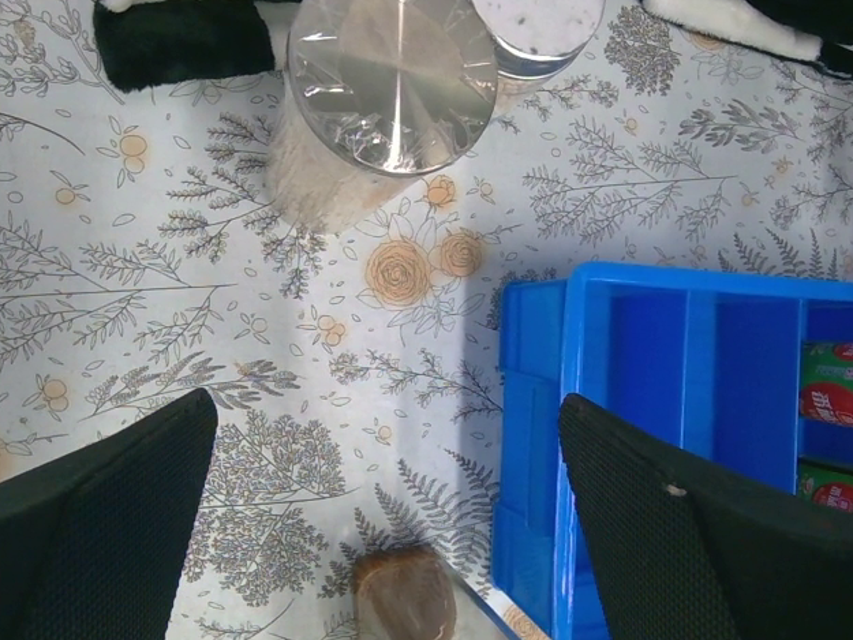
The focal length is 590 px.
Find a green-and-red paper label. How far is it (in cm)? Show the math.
Location: (834, 362)
Edges: (831, 422), (843, 344)
Size in pixels = √((843 - 831)² + (422 - 344)²) = 79 px
True size ≈ 4.7 cm
Depth = focal length · true size / size in pixels = 590 · 4.7 / 79 = 35.1 cm
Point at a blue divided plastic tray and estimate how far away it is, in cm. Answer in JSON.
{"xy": [669, 341], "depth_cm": 33.5}
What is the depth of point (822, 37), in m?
0.398
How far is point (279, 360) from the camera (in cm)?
32.4
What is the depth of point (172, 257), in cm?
30.8
